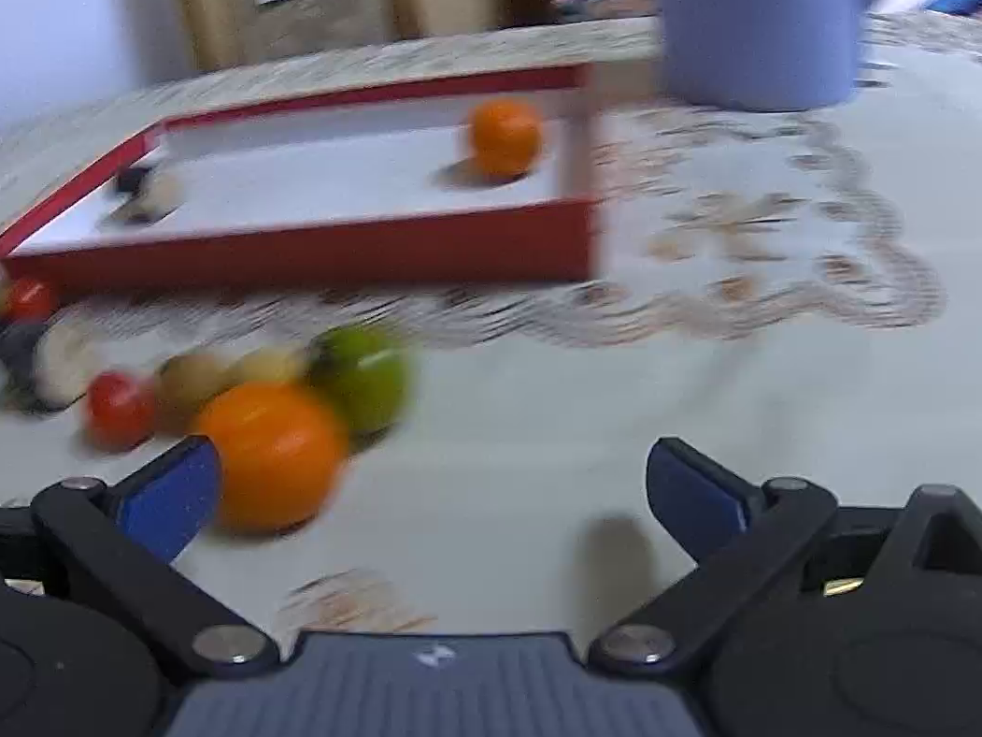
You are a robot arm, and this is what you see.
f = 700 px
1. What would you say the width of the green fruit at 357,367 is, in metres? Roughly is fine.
Probably around 0.03 m.
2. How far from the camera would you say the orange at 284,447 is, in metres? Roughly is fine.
About 0.18 m from the camera.
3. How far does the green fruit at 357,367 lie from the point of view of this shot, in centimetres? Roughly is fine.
20 cm.
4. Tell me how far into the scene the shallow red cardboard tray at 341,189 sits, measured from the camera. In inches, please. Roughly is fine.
I'd estimate 15 in.
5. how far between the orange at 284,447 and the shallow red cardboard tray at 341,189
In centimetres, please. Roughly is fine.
About 23 cm.
